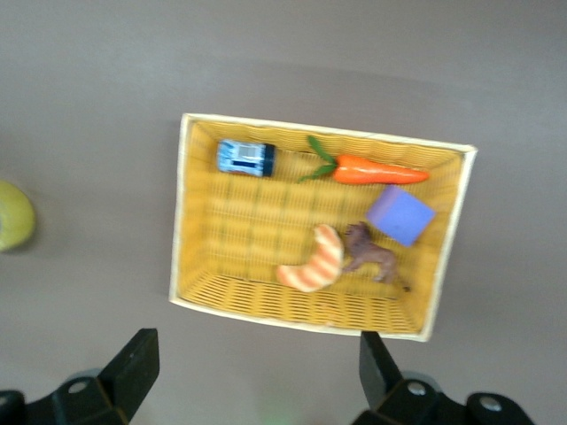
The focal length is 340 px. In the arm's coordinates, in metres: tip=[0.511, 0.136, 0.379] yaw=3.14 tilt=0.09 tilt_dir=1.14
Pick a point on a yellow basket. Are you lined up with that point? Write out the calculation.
Yellow basket: pixel (241, 225)
Spot straight below the gripper: (285, 204)
Gap right in the image ~ -0.070 m
Gap up in the image ~ -0.032 m
Image right, in the arm's axes = (cos(yaw), sin(yaw)) = (cos(3.14), sin(3.14)) = (-1.000, 0.002)
Image up, in the arm's axes = (-sin(yaw), cos(yaw)) = (-0.002, -1.000)
Move = gap right * image right + gap up * image up = -0.070 * (-1.000, 0.002) + (-0.032) * (-0.002, -1.000) = (0.070, 0.032) m
Goal = tip + move = (0.511, 0.136) + (0.070, 0.032) = (0.581, 0.168) m
Length of the move = sqrt(0.070**2 + 0.032**2) = 0.077 m
Lined up (within 0.02 m)? 0.077 >= 0.02, so no
